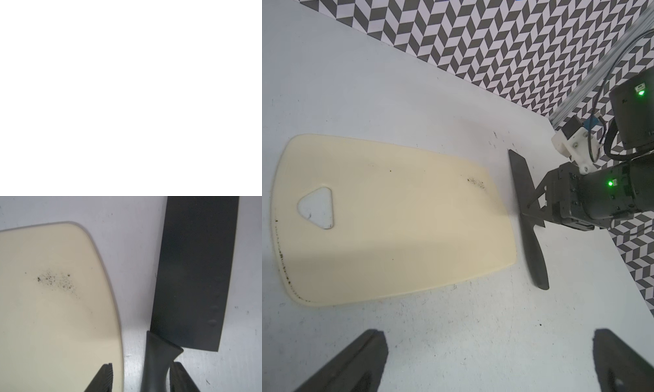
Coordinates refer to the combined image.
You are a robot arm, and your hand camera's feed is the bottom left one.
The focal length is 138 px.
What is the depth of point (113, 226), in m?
0.129
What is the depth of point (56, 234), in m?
0.133
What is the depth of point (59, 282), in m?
0.135
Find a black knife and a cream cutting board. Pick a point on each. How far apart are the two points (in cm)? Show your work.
Black knife: at (199, 257), depth ≈ 12.2 cm
Cream cutting board: at (20, 310), depth ≈ 14.1 cm
Gap in the image plane ≈ 17.9 cm
Depth gap = 14.1 - 12.2 = 1.9 cm
Distance = sqrt(gap in the image plane^2 + depth gap^2) = sqrt(17.9^2 + 1.9^2) = 18.0 cm
